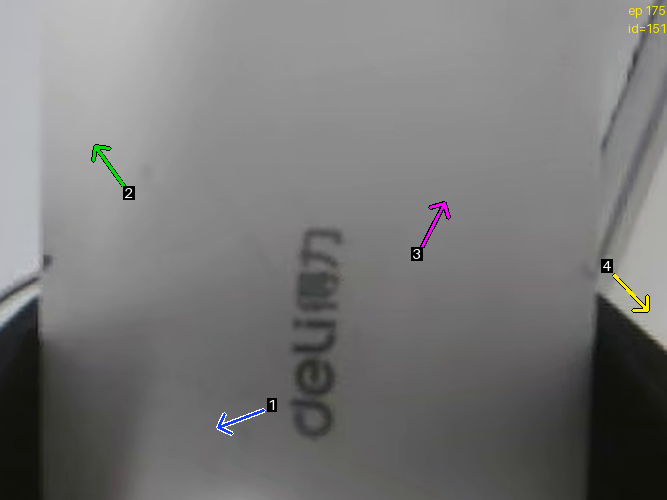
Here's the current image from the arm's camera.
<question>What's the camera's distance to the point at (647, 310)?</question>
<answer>29.7 cm</answer>
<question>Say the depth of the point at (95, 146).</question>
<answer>9.3 cm</answer>
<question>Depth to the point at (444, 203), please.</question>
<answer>9.3 cm</answer>
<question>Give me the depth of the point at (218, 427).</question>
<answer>9.7 cm</answer>
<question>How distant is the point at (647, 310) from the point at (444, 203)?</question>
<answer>22.2 cm</answer>
